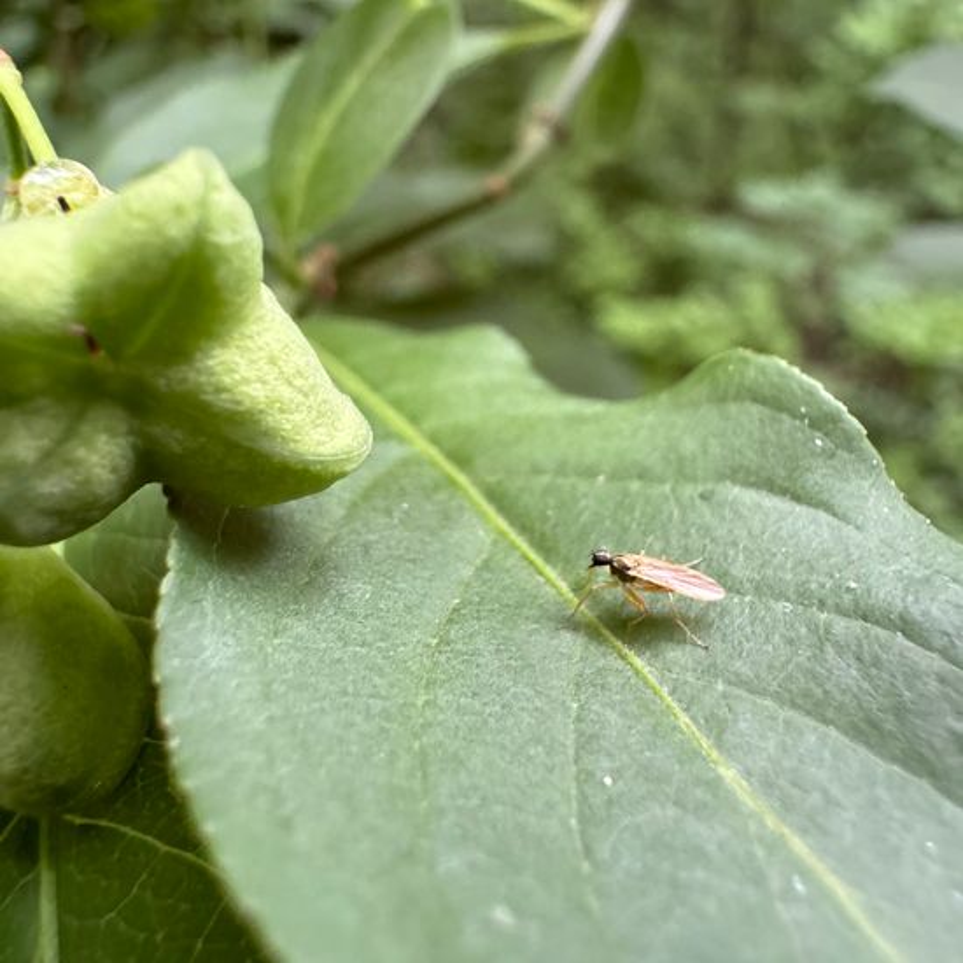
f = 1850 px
i need the depth for the green leaf at (191, 116)
(in cm) approx. 15 centimeters
How far apart, point to point, are the green leaf at (191, 116) and the dark green leaf at (613, 95), in cm? approx. 5 centimeters
